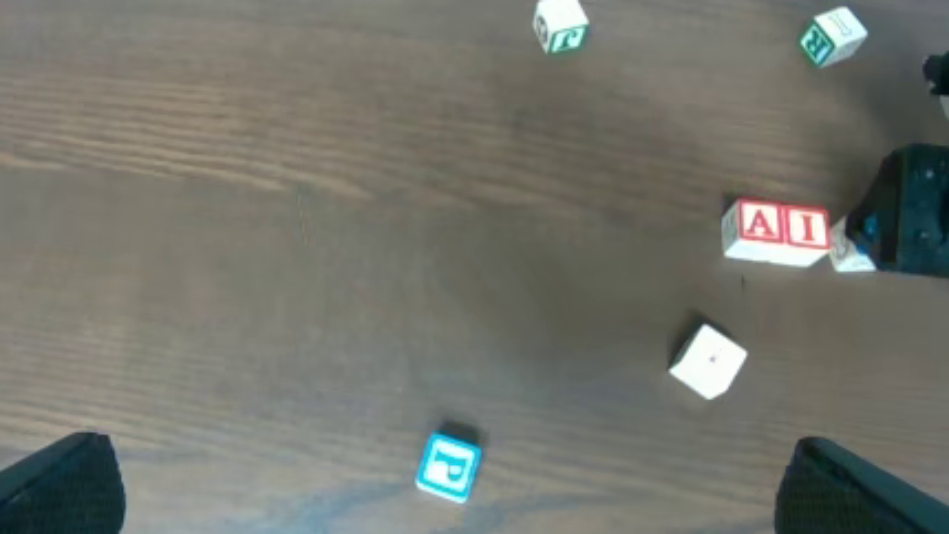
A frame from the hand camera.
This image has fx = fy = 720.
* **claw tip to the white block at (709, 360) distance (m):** 0.376
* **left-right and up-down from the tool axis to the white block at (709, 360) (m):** 0.161 right; 0.194 down
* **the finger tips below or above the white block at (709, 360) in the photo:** below
